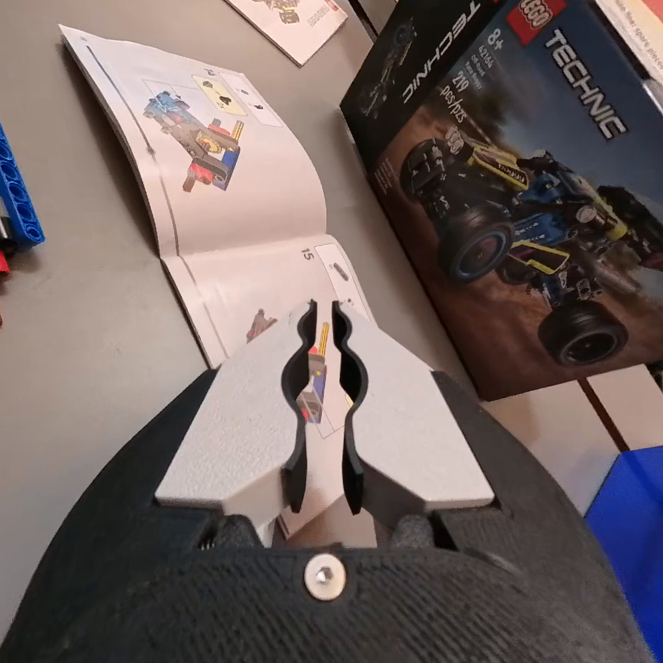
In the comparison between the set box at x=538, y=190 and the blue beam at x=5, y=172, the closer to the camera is the blue beam.
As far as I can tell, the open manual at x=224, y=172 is 173mm from the camera.
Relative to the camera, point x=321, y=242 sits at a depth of 212mm.
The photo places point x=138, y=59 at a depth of 187mm.
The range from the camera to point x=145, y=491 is 64mm.
